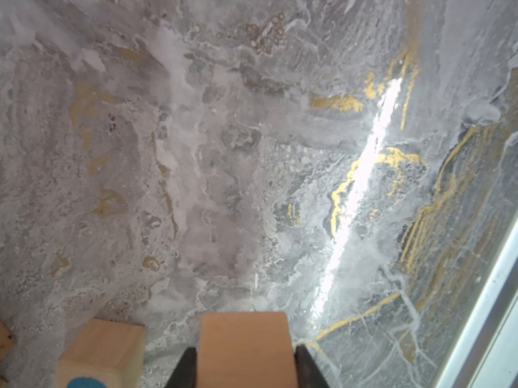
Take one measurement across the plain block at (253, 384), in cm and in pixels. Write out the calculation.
Real span ≈ 2.8 cm
Edges: (195, 384), (297, 384)
Apparent span = 297 - 195 = 102 px
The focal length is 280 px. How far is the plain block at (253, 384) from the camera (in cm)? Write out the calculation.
Depth = focal length * real span / apparent span = 280 * 2.8 / 102 = 7.7 cm
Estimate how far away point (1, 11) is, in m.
0.121
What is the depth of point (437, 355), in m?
0.152
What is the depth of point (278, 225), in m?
0.138
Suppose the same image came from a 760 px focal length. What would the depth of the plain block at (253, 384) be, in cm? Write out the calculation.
Depth = focal length * real span / apparent span = 760 * 2.8 / 102 = 20.9 cm
